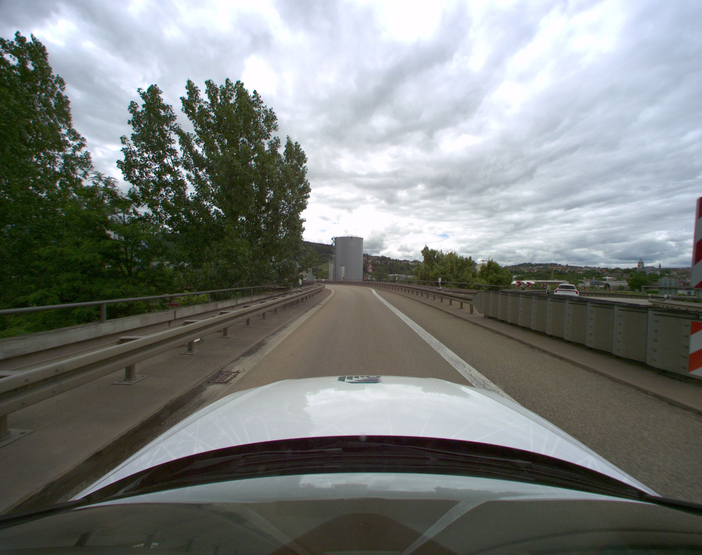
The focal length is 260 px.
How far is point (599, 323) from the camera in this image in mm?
4690

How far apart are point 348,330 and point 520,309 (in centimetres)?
463

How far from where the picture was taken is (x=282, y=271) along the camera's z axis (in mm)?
14709

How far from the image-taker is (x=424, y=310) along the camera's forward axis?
11492 mm

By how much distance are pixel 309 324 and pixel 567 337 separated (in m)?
6.59

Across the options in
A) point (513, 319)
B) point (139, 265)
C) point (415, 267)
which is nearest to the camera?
point (513, 319)

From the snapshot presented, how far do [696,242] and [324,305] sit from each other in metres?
12.5

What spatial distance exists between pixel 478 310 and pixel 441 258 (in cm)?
2070

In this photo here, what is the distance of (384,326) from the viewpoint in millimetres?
8079

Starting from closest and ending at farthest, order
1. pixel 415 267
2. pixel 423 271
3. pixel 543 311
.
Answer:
pixel 543 311
pixel 423 271
pixel 415 267

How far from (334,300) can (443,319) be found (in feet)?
31.1

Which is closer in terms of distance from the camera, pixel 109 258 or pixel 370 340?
pixel 370 340

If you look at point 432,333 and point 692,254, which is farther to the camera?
point 432,333

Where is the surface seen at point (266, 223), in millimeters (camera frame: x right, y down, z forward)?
(-4523, -2610, 13308)

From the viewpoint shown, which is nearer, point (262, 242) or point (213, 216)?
point (213, 216)

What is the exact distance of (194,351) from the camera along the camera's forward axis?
16.5 ft

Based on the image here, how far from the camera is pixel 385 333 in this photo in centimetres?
710

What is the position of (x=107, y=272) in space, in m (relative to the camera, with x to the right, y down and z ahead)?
(-12.43, -0.18, 13.14)

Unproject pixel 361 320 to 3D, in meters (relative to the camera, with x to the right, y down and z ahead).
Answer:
(0.21, 1.54, 9.22)

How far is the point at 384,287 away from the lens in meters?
32.8

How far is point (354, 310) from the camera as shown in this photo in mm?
11862

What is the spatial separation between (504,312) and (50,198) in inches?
686

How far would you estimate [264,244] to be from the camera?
1675 cm
